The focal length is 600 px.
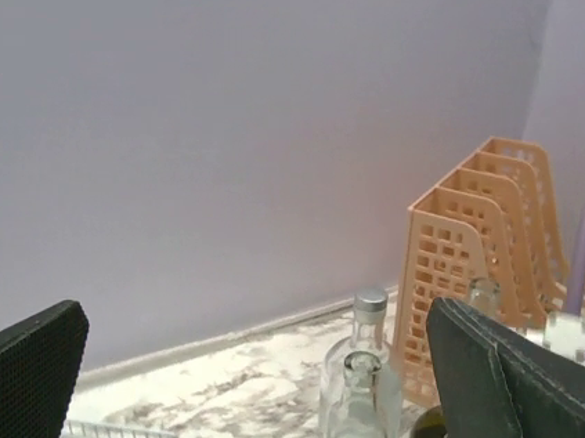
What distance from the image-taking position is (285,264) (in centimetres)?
92.6

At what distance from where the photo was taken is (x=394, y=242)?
1019 millimetres

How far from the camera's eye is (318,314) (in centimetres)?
97.5

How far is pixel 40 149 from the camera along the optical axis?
0.686m

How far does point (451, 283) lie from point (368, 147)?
28.9cm

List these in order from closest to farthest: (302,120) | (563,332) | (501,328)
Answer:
(501,328) → (563,332) → (302,120)

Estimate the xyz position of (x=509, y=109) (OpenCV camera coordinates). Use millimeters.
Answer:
(366, -184, 1021)

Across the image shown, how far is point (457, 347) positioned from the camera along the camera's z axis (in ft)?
0.419

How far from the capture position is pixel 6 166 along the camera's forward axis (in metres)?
0.676

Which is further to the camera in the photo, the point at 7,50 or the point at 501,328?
the point at 7,50

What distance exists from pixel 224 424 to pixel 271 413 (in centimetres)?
6.2

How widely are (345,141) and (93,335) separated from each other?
17.74 inches

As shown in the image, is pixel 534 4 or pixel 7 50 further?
pixel 534 4

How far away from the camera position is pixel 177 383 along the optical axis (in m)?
0.819

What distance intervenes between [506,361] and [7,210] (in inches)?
27.66

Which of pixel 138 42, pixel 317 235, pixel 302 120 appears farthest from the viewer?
pixel 317 235

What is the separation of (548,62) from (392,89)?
0.308 m

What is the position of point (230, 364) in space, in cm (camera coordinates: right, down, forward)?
(-9.0, 20.9, 85.7)

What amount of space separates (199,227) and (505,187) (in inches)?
16.21

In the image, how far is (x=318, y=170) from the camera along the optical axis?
34.76 inches

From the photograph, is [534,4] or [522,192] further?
[534,4]

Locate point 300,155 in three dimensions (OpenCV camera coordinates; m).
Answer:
(0.011, -0.090, 0.858)

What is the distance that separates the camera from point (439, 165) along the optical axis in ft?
3.266
